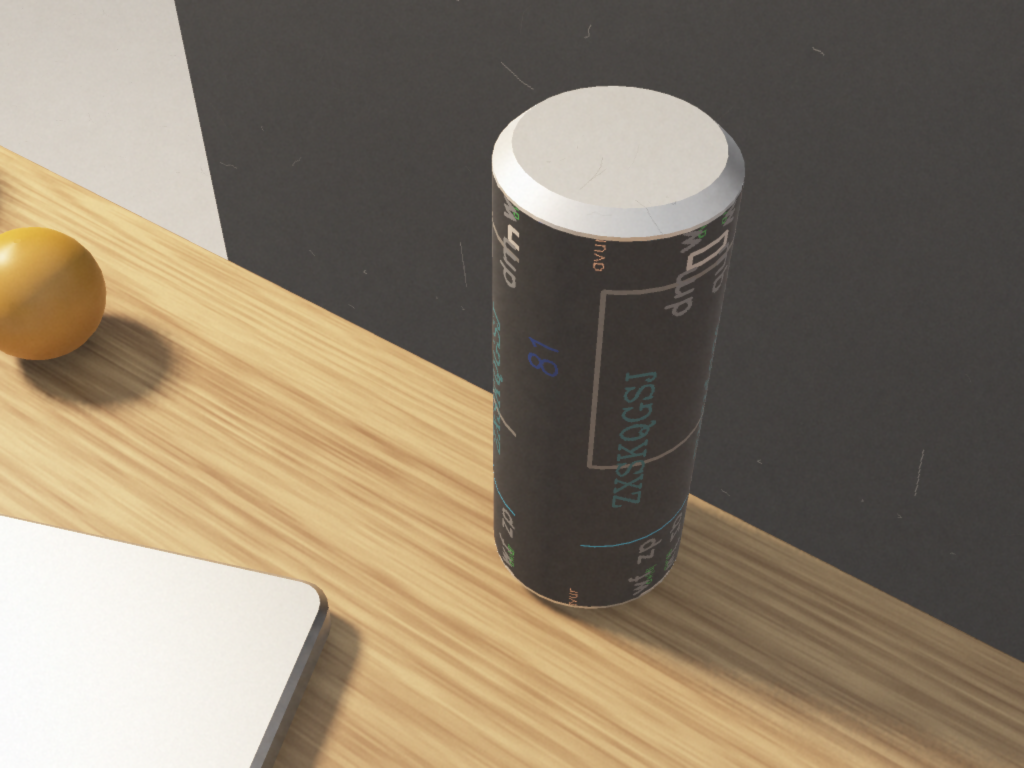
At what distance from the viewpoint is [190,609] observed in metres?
0.31

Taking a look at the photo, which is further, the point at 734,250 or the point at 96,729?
the point at 734,250

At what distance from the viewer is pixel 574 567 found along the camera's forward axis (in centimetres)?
30.7

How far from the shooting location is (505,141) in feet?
0.82

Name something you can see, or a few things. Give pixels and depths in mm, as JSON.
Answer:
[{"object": "can", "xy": [604, 333], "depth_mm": 248}]

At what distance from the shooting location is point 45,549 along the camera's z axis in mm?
322

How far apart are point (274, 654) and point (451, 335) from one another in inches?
26.05

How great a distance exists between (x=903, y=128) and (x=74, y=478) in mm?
452

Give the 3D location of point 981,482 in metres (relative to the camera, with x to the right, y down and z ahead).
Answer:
(0.287, 0.060, 0.723)

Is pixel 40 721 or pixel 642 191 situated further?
pixel 40 721

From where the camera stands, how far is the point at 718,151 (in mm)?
244

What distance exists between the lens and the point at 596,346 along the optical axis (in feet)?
0.82

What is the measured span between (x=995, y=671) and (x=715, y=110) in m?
0.43

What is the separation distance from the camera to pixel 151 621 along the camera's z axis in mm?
306

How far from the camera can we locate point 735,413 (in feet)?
2.67

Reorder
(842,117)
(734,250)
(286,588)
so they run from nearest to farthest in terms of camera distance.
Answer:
(286,588)
(842,117)
(734,250)

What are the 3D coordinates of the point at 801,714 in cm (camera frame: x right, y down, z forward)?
(7.4, 8.4, 30.2)

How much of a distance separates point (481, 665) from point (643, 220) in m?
0.14
